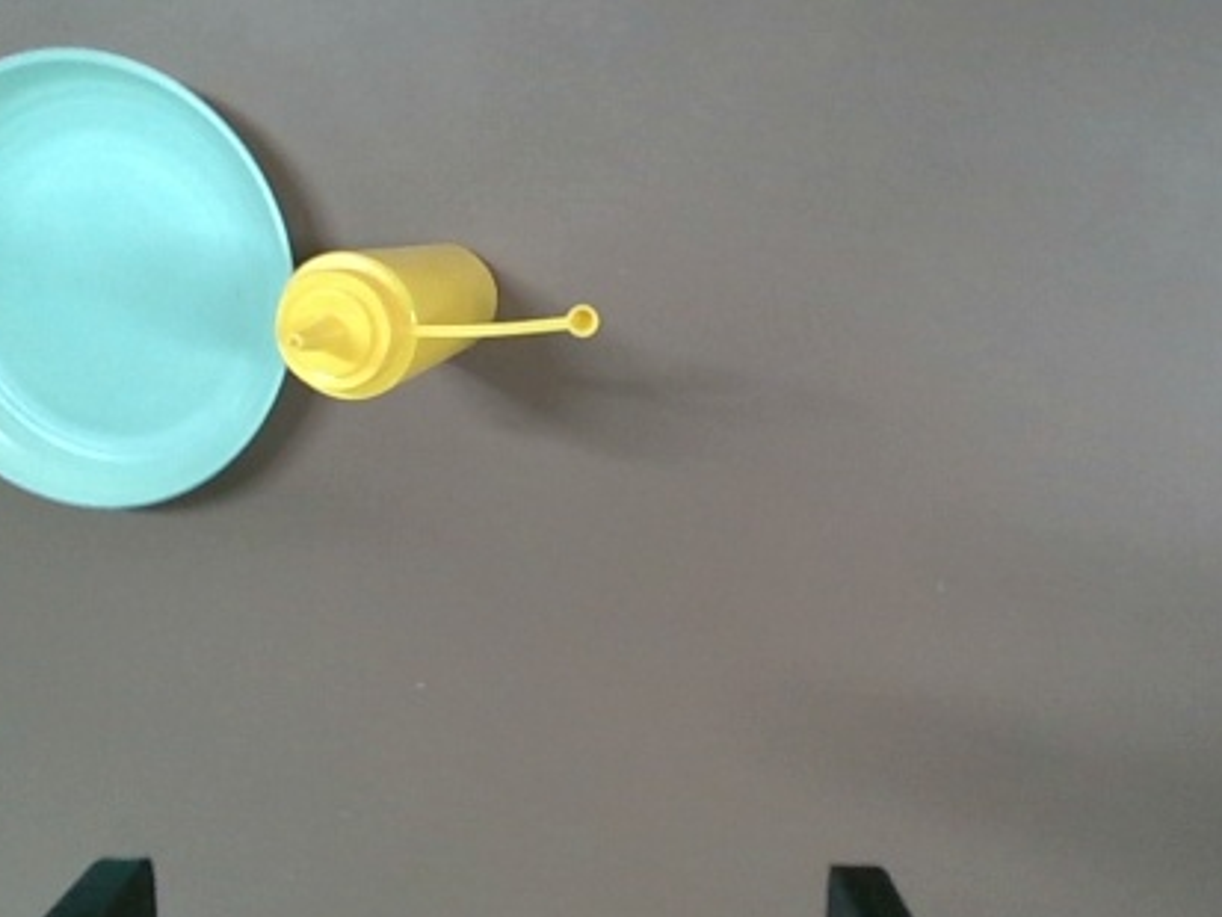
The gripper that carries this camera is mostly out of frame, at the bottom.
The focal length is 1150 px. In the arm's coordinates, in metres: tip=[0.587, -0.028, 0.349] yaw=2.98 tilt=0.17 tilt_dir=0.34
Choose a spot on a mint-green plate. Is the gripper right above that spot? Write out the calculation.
Mint-green plate: at (81, 255)
Going straight down, the gripper lands at: (666, 453)
Offset right in the image ≈ -0.268 m
Offset up in the image ≈ 0.088 m
Image right, in the arm's axes = (cos(yaw), sin(yaw)) = (cos(2.98), sin(2.98)) = (-0.987, 0.161)
Image up, in the arm's axes = (-sin(yaw), cos(yaw)) = (-0.161, -0.987)
Move = offset right × image right + offset up × image up = -0.268 × (-0.987, 0.161) + 0.088 × (-0.161, -0.987) = (0.250, -0.130) m
Target = tip + move = (0.587, -0.028) + (0.250, -0.130) = (0.837, -0.158) m
Distance to move = √(0.250² + (-0.130)²) = 0.282 m
Lined up (within 0.02 m)? 0.282 ≥ 0.02, so no
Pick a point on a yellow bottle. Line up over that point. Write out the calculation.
Yellow bottle: at (365, 320)
Going straight down, the gripper lands at: (666, 453)
Offset right in the image ≈ -0.084 m
Offset up in the image ≈ 0.067 m
Image right, in the arm's axes = (cos(yaw), sin(yaw)) = (cos(2.98), sin(2.98)) = (-0.987, 0.161)
Image up, in the arm's axes = (-sin(yaw), cos(yaw)) = (-0.161, -0.987)
Move = offset right × image right + offset up × image up = -0.084 × (-0.987, 0.161) + 0.067 × (-0.161, -0.987) = (0.072, -0.080) m
Target = tip + move = (0.587, -0.028) + (0.072, -0.080) = (0.659, -0.108) m
Distance to move = √(0.072² + (-0.080)²) = 0.108 m
Lined up already (within 0.02 m)? 0.108 ≥ 0.02, so no
